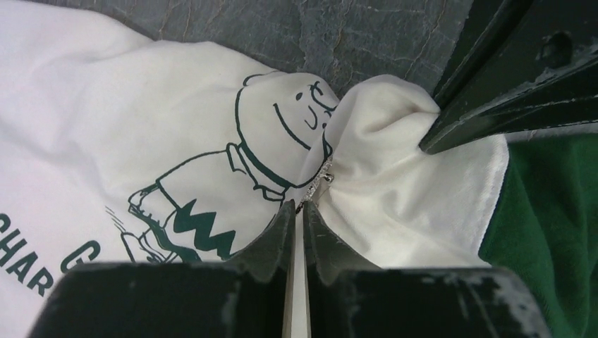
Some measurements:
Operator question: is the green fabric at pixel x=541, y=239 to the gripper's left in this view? No
